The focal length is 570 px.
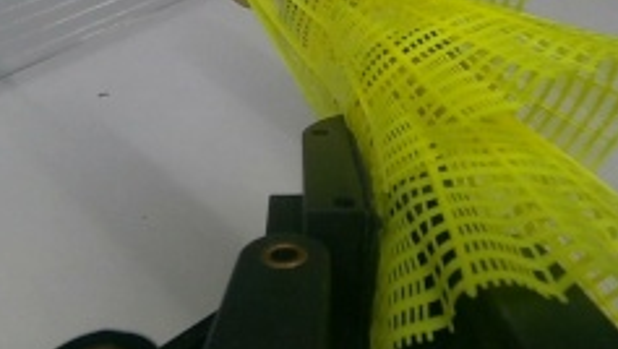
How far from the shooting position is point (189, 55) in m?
0.241

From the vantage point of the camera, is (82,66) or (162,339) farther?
(82,66)

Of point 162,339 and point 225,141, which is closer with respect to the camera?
point 162,339

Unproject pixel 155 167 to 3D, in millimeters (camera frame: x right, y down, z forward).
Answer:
(-55, -3, 204)

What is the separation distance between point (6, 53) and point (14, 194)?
66mm

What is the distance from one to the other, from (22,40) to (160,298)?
124mm

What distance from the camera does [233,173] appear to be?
8.12 inches

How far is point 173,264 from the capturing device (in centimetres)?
18.2

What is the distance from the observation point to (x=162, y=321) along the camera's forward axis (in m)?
0.171

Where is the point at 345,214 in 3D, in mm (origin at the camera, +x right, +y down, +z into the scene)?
(5, 5, 77)

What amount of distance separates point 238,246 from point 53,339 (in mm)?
59

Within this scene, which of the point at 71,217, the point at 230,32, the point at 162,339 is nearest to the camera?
the point at 162,339

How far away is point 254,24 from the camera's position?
0.849ft

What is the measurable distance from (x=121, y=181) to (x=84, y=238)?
0.024m

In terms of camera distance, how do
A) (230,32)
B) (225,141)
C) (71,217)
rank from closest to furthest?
(71,217), (225,141), (230,32)

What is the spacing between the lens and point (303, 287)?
0.213ft

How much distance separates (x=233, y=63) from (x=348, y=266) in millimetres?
179

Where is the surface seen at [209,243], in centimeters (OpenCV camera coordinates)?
(-3.2, 2.2, 18.8)

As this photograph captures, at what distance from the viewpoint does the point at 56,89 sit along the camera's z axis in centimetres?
22.2

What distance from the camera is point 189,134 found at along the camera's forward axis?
0.707 ft

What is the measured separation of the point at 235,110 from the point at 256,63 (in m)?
0.029

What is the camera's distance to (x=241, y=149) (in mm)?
213

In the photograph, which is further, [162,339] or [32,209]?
[32,209]
